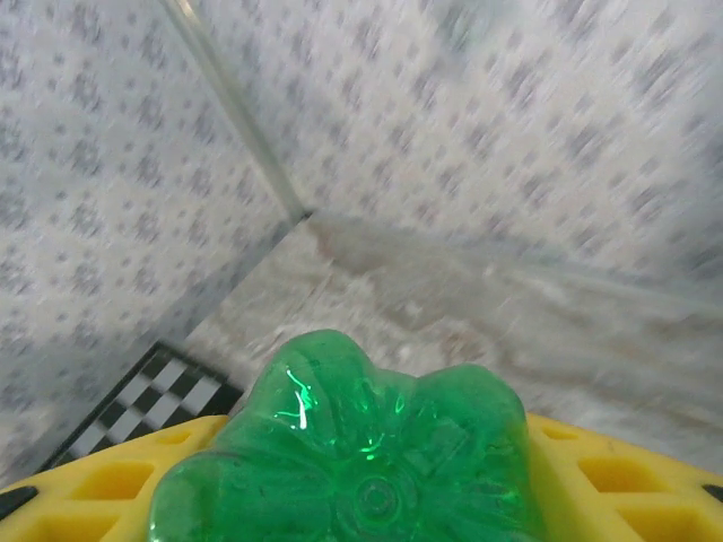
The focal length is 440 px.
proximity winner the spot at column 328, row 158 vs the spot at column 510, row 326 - The spot at column 510, row 326.
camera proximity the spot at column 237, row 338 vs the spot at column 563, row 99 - The spot at column 563, row 99.
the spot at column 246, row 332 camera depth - 67.9 cm.
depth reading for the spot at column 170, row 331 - 75.7 cm.
